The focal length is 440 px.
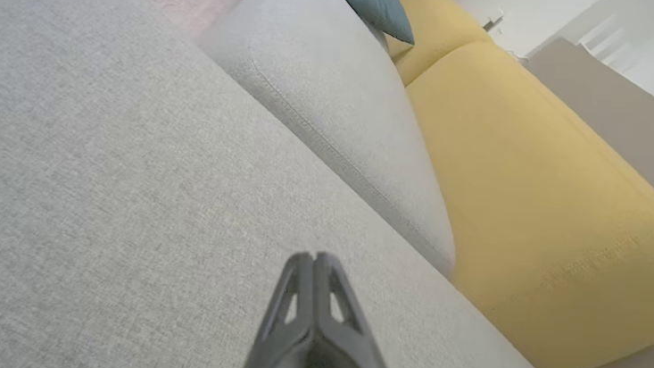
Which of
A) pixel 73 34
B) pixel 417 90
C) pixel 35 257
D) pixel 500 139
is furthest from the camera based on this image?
pixel 417 90

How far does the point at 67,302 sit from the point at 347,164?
1.720 ft

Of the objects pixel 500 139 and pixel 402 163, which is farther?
pixel 500 139

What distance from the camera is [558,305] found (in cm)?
74.0

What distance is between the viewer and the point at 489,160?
1036mm

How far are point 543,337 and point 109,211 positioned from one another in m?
0.81

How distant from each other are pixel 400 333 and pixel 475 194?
0.70m

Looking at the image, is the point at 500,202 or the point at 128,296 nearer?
the point at 128,296

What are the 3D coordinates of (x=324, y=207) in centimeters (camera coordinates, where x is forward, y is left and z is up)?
(38.2, 0.2, -2.1)

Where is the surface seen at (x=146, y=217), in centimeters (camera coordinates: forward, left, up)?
(21.8, 9.2, -1.7)

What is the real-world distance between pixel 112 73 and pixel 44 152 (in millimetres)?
94

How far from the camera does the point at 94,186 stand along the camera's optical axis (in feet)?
0.68

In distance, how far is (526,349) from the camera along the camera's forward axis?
2.622ft

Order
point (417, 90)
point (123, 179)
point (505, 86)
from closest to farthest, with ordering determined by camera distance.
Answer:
point (123, 179) → point (505, 86) → point (417, 90)

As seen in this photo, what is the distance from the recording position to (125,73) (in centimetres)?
28.5

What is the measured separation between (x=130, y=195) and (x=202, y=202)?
0.05 m

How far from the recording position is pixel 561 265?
730 millimetres

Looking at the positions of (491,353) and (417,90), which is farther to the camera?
(417,90)

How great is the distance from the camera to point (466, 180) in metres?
1.04

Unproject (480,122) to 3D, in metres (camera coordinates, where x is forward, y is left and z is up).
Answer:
(1.176, -0.401, 0.158)

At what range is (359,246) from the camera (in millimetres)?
385

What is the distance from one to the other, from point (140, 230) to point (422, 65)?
1669mm

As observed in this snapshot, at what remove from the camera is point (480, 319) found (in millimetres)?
553
